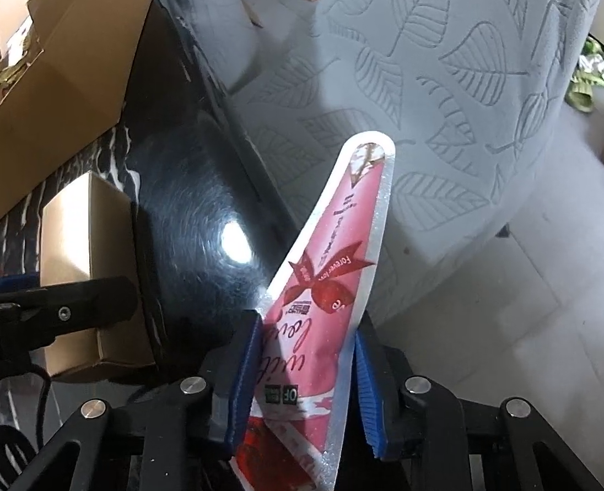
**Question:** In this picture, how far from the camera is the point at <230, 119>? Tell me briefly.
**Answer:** 0.186 m, roughly.

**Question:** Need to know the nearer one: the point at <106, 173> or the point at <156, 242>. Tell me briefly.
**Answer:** The closer one is the point at <156, 242>.

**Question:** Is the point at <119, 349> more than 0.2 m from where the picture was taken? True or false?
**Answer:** False.

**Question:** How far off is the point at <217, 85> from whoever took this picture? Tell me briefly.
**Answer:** Maybe 0.205 m.

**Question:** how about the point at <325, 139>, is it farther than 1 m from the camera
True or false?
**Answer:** False.

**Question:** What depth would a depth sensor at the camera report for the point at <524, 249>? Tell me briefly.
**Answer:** I'd say 0.734 m.

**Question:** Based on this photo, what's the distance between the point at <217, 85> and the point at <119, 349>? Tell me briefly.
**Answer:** I'd say 0.173 m.

